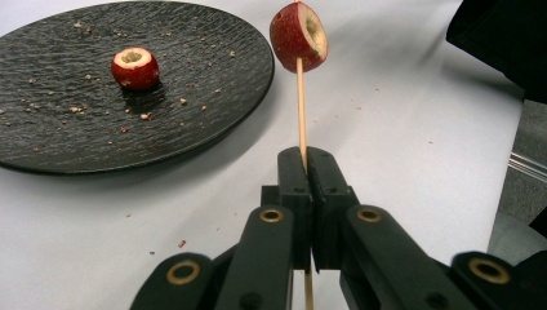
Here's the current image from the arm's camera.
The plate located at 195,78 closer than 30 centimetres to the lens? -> Yes.
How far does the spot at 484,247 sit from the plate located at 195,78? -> 21.3 centimetres.
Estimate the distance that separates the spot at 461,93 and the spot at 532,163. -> 118.1 centimetres.
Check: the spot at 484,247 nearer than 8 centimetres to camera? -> No.
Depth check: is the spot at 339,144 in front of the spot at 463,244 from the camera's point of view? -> No.
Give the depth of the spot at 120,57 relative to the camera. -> 19.3 centimetres.
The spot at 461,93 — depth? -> 23.6 centimetres.
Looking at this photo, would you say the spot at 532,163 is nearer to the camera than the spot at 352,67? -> No.
